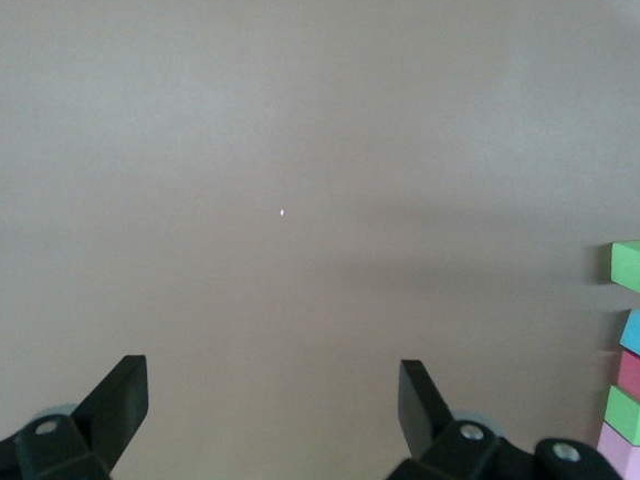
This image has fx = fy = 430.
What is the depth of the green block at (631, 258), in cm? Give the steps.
Physical size ≈ 6.8 cm
Edge pixels: (631, 241), (631, 289)
Apparent size = 289 - 241 = 48 px
Distance from the camera = focal length * physical size / apparent size = 430 * 6.8 / 48 = 60.9 cm
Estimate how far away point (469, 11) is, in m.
0.586
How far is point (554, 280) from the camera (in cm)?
64.3
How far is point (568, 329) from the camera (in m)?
0.655
